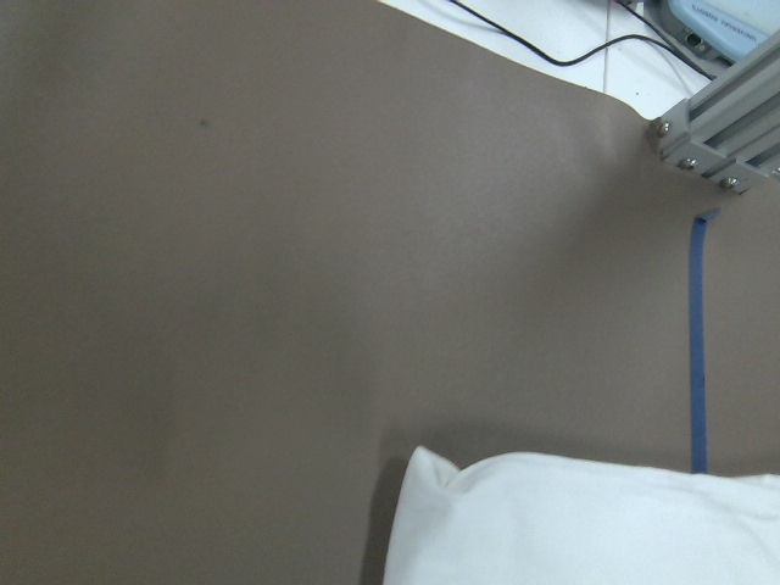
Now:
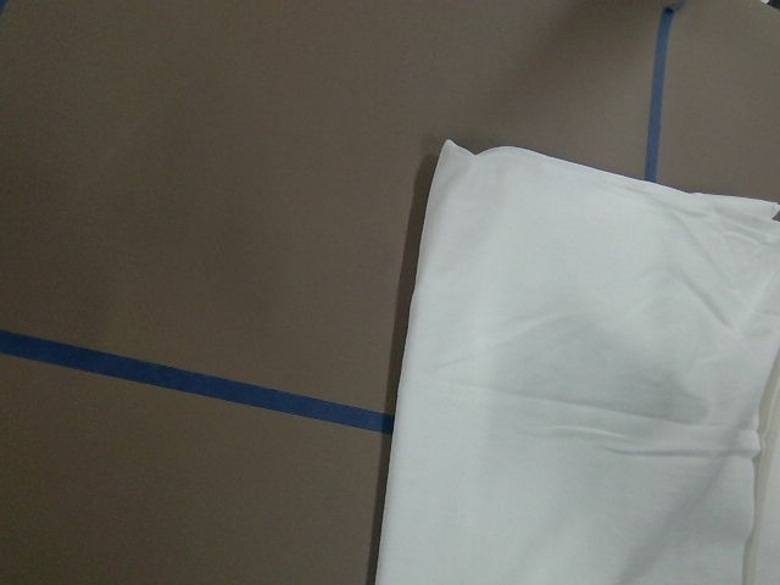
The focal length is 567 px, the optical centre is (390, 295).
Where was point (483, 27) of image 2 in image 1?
[466, 272]
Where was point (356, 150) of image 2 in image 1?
[275, 492]
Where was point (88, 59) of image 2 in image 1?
out of view
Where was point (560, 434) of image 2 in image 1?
out of view
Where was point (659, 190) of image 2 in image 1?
[716, 487]
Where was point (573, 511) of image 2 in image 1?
out of view
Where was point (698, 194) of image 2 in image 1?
[766, 481]
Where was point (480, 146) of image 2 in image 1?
[468, 455]
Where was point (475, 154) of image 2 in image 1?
[461, 472]
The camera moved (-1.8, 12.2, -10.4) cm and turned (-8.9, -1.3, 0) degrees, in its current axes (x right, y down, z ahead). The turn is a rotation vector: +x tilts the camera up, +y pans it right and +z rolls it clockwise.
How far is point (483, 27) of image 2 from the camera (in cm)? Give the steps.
In image 1: (466, 272)
Lens distortion: small
Without the rotation = (466, 272) rotated by (8.9, 1.3, 0) degrees = (481, 182)
Parallax in y = 182 - 27 = 155 px
Pixels from centre = 182 - 295 = -113 px
Depth = (focal length · move down - pixels from centre · move ahead) / parallax = (567 · 12.2 - (-113) · (-10.4)) / 155 = (6917.4 - 1175.2) / 155 = 5742.2 / 155 = 37.0 cm
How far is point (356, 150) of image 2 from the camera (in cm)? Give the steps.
In image 1: (275, 492)
Lens distortion: small
Without the rotation = (275, 492) rotated by (8.9, 1.3, 0) degrees = (293, 397)
Parallax in y = 397 - 150 = 247 px
Pixels from centre = 397 - 295 = 102 px
Depth = (focal length · move down - pixels from centre · move ahead) / parallax = (567 · 12.2 - 102 · (-10.4)) / 247 = (6917.4 - (-1060.8)) / 247 = 7978.2 / 247 = 32.3 cm
